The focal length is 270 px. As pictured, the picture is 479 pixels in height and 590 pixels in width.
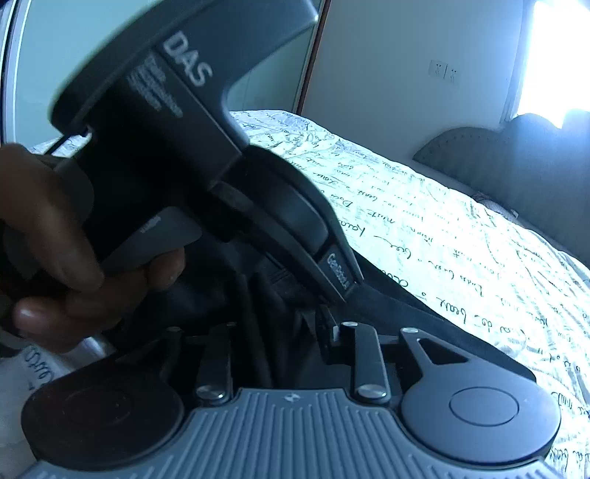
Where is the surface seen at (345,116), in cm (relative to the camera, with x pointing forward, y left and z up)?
(142.8, -28.9, 75.1)

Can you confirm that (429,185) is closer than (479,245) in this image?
No

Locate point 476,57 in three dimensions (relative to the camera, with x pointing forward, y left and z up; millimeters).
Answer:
(909, -925, 968)

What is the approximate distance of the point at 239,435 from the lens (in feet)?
0.14

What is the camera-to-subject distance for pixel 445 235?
37.2 centimetres

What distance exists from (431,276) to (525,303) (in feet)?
0.54

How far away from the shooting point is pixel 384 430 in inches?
1.75

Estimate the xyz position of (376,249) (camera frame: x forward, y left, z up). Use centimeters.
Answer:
(28.5, -8.7, -0.2)

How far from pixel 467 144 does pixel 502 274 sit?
1.11m

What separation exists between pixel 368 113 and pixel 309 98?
386 millimetres

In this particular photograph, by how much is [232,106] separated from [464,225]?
124.5 cm

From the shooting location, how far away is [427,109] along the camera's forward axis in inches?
46.03

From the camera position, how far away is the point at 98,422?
0.04m

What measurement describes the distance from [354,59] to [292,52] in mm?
386

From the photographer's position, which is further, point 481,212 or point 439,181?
point 439,181

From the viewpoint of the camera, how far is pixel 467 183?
3.819ft

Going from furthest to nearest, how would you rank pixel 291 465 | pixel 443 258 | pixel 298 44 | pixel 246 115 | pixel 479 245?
pixel 298 44
pixel 246 115
pixel 479 245
pixel 443 258
pixel 291 465

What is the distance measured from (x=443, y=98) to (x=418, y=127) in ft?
0.72

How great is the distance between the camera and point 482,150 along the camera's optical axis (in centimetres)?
106.5

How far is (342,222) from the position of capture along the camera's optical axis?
0.32m

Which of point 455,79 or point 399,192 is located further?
point 455,79

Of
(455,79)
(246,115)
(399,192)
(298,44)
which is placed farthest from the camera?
(298,44)

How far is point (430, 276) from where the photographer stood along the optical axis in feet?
0.86
